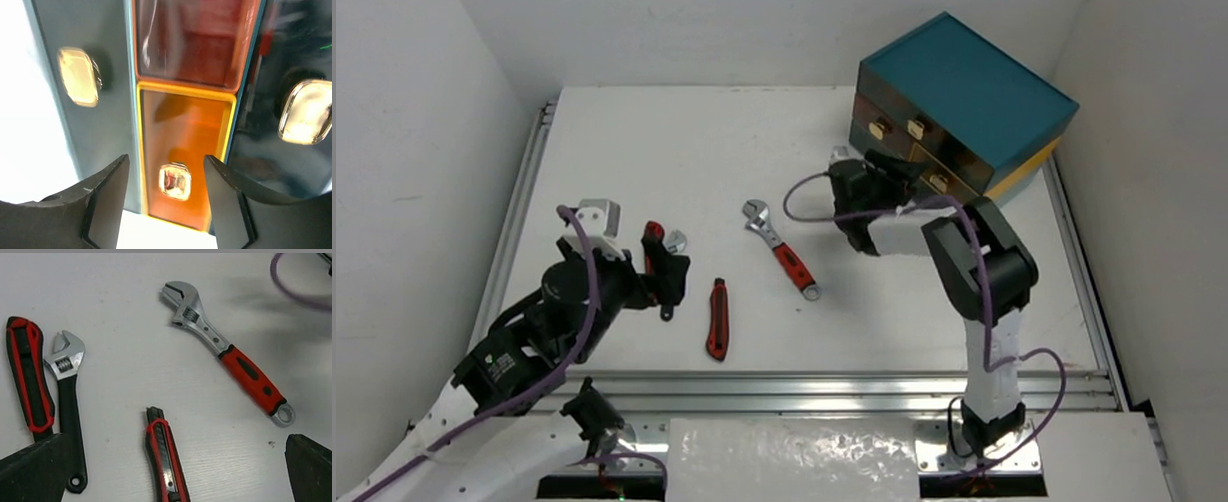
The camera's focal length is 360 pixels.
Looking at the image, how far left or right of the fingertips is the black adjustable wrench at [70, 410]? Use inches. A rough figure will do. 5 inches to the left
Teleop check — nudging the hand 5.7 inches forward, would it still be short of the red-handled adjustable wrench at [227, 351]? yes
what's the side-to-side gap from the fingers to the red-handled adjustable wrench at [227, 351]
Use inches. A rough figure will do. 2 inches to the right
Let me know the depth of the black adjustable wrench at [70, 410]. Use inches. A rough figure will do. 16 inches
